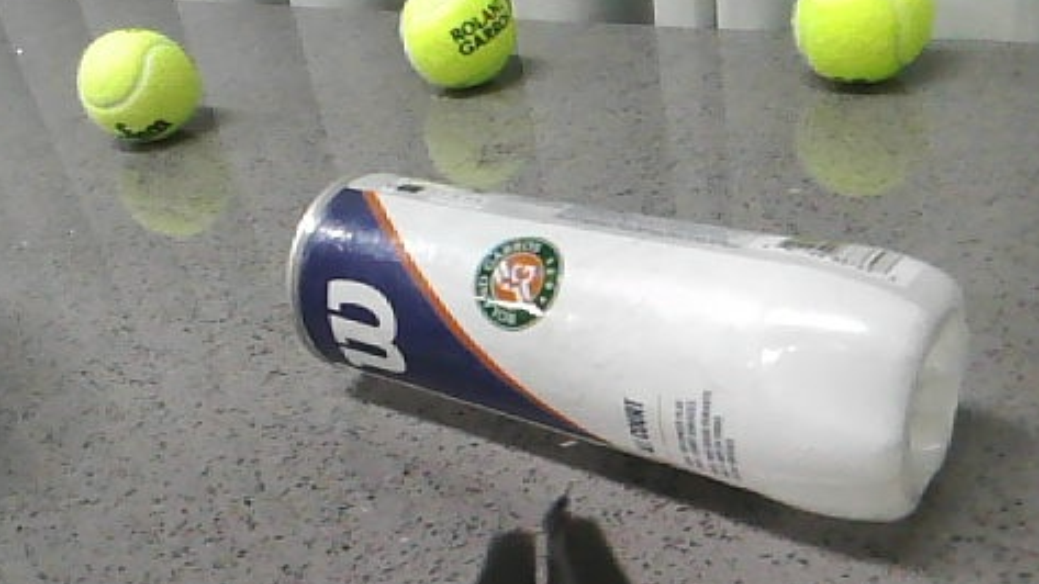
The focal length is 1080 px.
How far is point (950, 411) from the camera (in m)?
0.29
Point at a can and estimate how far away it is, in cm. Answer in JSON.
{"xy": [783, 367], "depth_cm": 26.1}
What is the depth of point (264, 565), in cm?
32.7
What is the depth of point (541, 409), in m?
0.31
